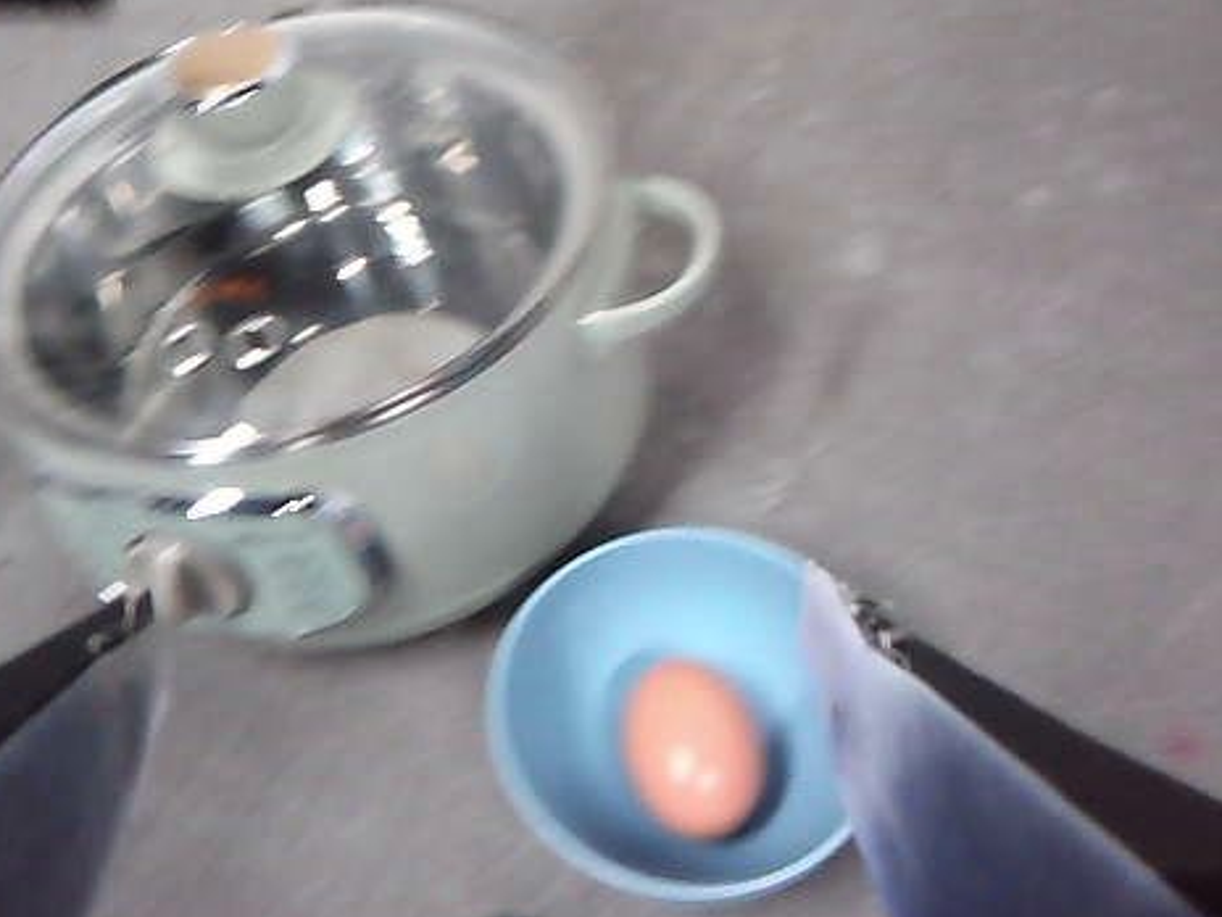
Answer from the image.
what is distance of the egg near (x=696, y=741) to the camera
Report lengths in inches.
14.5 in
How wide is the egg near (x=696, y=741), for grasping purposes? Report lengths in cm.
4.5 cm
